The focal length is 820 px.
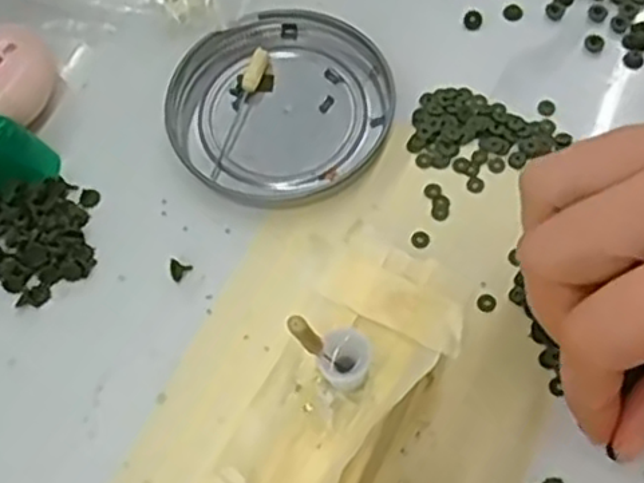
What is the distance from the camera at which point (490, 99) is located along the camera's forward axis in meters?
0.30

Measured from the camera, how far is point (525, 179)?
8.91 inches

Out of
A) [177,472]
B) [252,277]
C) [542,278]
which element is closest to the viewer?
[542,278]

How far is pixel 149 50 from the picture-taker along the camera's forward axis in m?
0.31

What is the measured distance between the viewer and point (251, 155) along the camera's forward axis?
11.54 inches

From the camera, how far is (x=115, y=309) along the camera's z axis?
0.895 feet

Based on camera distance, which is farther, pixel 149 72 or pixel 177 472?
pixel 149 72

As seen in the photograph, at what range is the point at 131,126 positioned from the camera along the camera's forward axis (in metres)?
0.30

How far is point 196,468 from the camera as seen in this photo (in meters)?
0.25

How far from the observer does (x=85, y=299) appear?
0.904ft

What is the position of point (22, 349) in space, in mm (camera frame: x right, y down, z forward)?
(-97, 35, 268)

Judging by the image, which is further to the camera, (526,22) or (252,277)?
(526,22)

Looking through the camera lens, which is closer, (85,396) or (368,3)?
(85,396)

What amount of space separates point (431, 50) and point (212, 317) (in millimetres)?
129

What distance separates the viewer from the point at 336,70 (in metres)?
0.31

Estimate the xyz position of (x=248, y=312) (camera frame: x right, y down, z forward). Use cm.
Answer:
(-2.4, 2.3, 26.8)

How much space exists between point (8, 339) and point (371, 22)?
0.17 meters

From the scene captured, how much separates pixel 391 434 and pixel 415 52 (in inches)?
5.64

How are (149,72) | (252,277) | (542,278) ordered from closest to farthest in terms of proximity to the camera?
(542,278)
(252,277)
(149,72)

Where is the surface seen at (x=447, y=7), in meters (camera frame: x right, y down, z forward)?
(0.049, -0.090, 0.318)

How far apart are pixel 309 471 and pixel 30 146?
6.06 inches

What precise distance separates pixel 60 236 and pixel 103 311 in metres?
0.03
